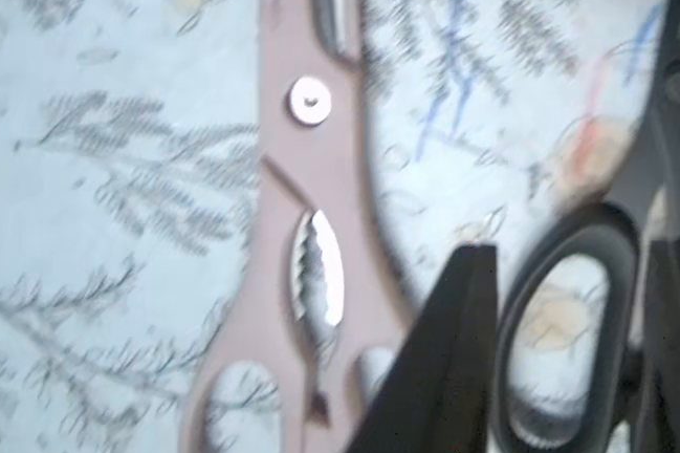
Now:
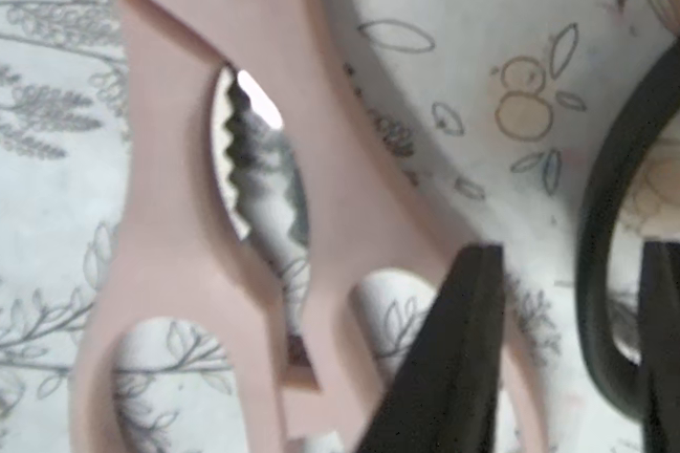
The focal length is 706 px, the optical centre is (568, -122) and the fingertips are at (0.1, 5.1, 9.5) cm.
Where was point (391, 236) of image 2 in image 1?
[383, 328]
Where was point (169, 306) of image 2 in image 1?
[250, 354]
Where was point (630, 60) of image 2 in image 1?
[533, 232]
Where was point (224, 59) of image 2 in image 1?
[309, 205]
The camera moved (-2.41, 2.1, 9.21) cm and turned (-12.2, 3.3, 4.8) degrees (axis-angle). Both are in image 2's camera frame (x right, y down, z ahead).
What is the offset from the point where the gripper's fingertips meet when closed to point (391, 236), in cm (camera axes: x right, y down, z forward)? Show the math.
In image 1: (383, 328)
Lens distortion: small, but non-square pixels can throw off triangulation
Estimated depth ≈ 10.6 cm
Right of the camera ≈ -2.7 cm
Down from the camera ≈ 5.0 cm
From the fingertips = (right, down, depth) - fingertips = (-2.7, 5.0, 10.6) - (0.1, 5.1, 9.5) = (-2.8, -0.1, 1.1) cm
Between the fingers? maybe
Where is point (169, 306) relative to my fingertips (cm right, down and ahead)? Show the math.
In image 1: (250, 354)
Lens distortion: small, but non-square pixels can throw off triangulation
Estimated depth ≈ 10.8 cm
Right of the camera ≈ -6.1 cm
Down from the camera ≈ 6.1 cm
From the fingertips = (right, down, depth) - fingertips = (-6.1, 6.1, 10.8) - (0.1, 5.1, 9.5) = (-6.2, 1.0, 1.3) cm
Between the fingers? no
